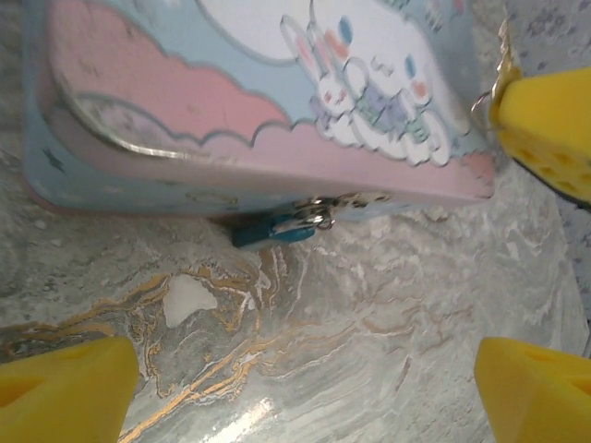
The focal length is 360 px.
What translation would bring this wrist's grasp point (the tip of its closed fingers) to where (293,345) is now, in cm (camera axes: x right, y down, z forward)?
(-0.4, 2.2, 7.5)

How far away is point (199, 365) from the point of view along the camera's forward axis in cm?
13.7

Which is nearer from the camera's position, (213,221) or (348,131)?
(348,131)

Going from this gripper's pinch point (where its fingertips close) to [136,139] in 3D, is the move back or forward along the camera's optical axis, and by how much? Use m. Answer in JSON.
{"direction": "back", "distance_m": 0.033}

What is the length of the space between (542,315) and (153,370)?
44.2 cm

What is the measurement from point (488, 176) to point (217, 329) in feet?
0.445

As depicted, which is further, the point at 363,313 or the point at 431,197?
the point at 363,313

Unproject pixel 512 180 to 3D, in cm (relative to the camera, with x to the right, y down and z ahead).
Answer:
(24.5, -4.8, 41.6)

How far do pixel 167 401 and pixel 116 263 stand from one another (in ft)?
0.170

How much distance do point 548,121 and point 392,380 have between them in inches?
6.26

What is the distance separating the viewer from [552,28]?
549 mm

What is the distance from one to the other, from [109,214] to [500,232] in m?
0.359

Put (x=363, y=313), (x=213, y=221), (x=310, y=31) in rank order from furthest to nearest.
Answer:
(x=363, y=313) → (x=213, y=221) → (x=310, y=31)

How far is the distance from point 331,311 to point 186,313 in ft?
0.261

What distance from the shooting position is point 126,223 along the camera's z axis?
0.127 m

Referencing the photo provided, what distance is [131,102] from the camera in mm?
60

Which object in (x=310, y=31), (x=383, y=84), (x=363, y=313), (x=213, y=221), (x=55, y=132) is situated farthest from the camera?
(x=363, y=313)

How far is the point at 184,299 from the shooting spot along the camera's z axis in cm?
13.7

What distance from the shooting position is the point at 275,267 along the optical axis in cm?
16.8

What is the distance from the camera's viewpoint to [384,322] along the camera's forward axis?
0.710 feet

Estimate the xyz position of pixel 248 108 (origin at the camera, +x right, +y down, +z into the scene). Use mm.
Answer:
(-11, -24, 76)

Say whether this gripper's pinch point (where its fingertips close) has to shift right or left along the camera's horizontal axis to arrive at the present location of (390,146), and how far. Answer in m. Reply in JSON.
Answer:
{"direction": "right", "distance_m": 0.026}

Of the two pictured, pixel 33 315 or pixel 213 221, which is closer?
pixel 33 315

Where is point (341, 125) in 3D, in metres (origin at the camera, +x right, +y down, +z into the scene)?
(0.011, -0.026, 0.096)

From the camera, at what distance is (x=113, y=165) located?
0.062m

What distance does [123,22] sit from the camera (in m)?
0.061

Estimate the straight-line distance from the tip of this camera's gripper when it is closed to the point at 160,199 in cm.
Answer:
6.0
